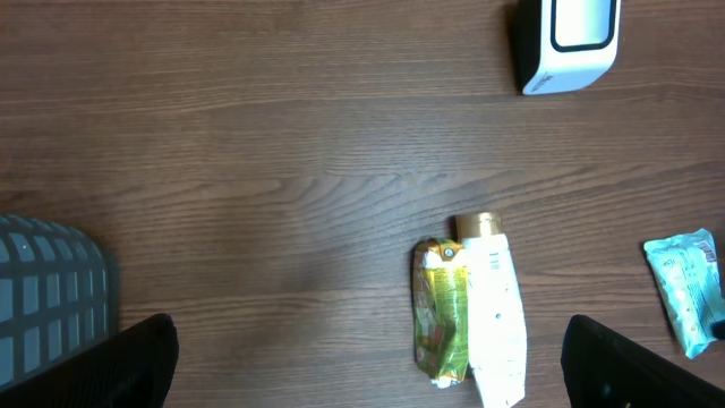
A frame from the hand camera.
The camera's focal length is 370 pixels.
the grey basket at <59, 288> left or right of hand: left
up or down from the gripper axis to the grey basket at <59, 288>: down
